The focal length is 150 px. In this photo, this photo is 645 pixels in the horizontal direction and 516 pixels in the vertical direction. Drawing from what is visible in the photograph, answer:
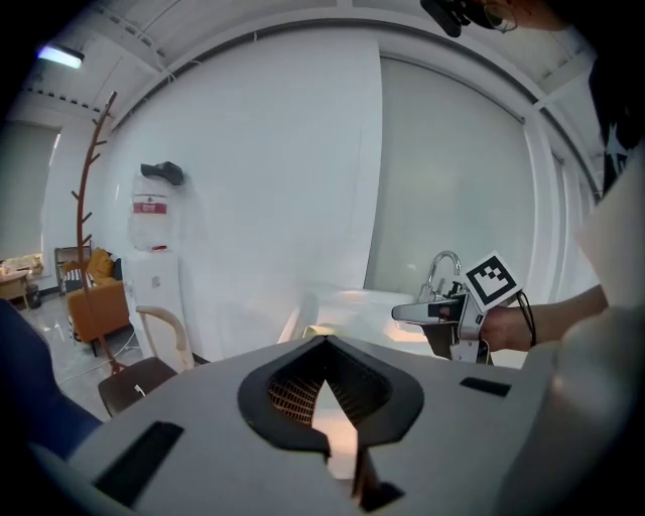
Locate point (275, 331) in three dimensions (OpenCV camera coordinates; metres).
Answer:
(-0.243, 0.382, 0.729)

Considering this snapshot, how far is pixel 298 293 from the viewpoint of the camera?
2.257 feet

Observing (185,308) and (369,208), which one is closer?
(369,208)

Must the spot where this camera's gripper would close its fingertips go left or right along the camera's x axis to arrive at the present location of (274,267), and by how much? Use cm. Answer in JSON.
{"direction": "left", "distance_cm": 22.9}

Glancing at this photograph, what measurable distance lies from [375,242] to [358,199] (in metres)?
0.27

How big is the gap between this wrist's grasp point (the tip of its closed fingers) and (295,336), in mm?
288

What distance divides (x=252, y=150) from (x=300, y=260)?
60.9 cm

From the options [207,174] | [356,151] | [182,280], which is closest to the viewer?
[356,151]

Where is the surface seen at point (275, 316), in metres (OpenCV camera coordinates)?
(-0.234, 0.297, 0.717)

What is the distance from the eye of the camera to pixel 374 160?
58.0 centimetres

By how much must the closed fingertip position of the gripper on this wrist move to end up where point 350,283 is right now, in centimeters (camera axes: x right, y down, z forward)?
(11.4, 6.0, 54.7)

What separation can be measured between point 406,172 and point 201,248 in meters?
1.22

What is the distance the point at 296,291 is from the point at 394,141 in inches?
38.46

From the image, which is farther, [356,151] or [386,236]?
[386,236]

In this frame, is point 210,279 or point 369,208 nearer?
point 369,208

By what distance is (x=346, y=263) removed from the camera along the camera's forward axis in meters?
0.65

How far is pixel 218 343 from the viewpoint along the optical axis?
79.2cm

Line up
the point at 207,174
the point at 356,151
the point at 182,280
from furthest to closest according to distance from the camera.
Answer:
the point at 182,280 > the point at 207,174 > the point at 356,151

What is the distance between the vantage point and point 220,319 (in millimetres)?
763

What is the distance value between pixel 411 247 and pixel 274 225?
712mm

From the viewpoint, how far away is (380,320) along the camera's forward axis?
543mm

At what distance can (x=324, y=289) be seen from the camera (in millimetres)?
652

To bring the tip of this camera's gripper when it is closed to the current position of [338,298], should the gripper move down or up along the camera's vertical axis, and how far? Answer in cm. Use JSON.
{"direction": "down", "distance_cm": 11.9}

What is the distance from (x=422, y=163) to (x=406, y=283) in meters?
0.69

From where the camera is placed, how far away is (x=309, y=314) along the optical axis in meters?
0.48

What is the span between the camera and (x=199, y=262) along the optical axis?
733mm

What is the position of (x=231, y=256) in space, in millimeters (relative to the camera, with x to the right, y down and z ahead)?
(-461, -7, 704)
